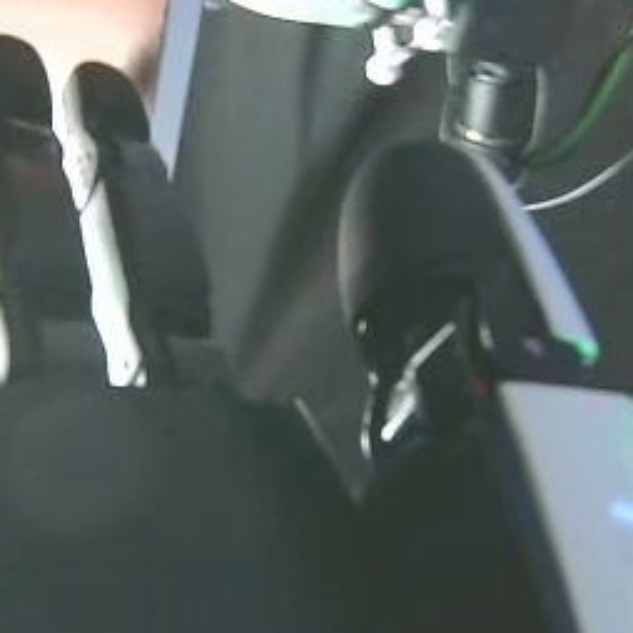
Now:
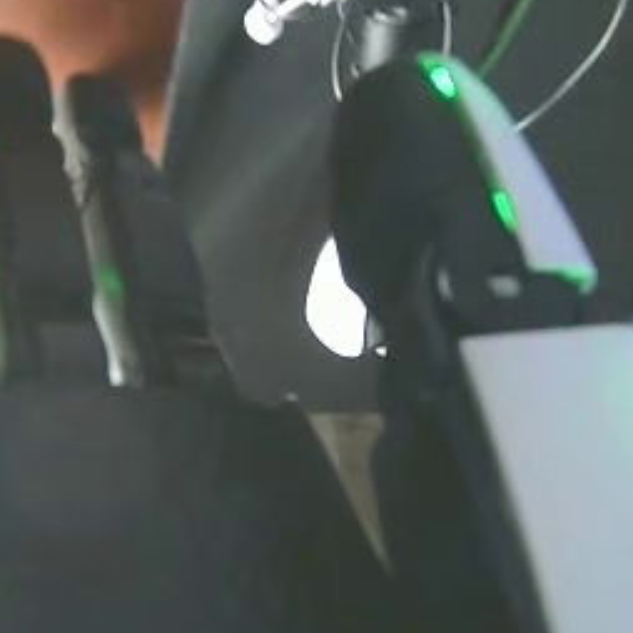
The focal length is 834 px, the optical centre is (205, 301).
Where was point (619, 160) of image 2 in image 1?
out of view
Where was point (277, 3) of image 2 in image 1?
[395, 51]
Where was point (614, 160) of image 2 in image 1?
out of view
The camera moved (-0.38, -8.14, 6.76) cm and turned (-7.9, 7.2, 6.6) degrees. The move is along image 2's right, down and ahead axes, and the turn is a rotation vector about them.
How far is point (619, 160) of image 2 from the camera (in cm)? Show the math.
Same point in image 1: out of view, so can't triangulate
Estimated depth ≈ 110.0 cm
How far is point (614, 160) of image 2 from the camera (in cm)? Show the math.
Same point in image 1: out of view, so can't triangulate
Estimated depth ≈ 109.8 cm
